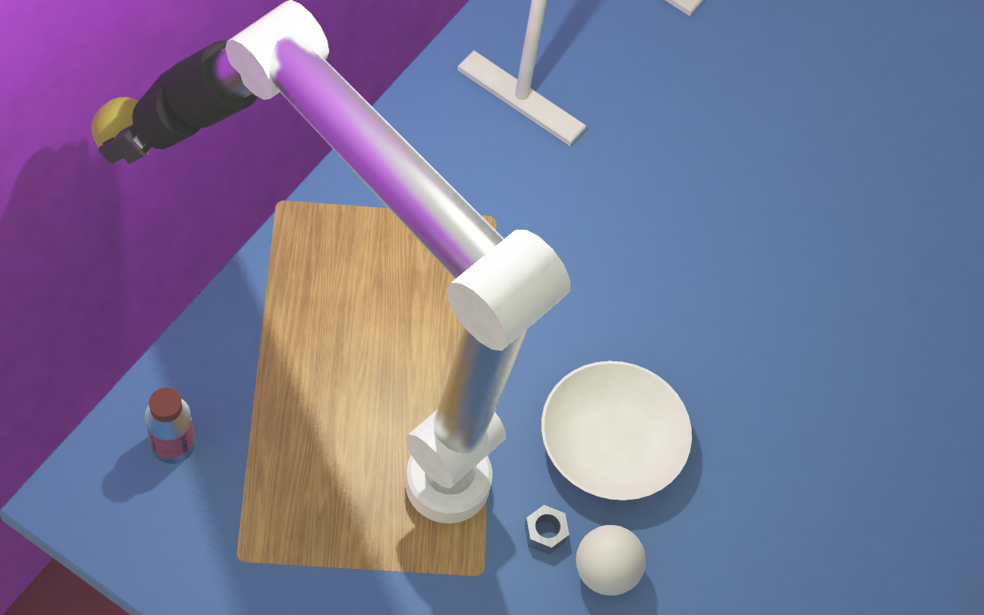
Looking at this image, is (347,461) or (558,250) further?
(558,250)

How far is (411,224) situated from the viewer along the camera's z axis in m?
1.289

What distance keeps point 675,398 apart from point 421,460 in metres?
0.288

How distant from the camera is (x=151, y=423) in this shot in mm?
1536

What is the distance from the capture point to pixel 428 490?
1.571 meters

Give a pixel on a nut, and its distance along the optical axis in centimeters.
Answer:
[551,518], 159.4 centimeters

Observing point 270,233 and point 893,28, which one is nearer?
point 270,233

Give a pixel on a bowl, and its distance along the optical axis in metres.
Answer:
(616,430), 1.655 metres

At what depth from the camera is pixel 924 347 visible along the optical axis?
174.0 cm

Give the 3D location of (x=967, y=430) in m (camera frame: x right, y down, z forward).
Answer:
(0.496, 0.128, 1.697)

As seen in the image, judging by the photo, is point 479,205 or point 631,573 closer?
point 631,573

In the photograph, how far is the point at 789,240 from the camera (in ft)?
5.871

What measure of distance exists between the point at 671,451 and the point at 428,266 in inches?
12.82

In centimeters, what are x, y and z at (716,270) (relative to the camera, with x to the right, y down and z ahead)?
(24.3, -4.0, 176.2)

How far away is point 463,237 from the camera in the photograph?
48.97 inches

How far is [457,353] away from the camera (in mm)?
1327

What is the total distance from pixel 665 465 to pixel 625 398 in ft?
0.278

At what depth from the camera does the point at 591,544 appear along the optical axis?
5.038ft

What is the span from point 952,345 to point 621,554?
47.2 cm
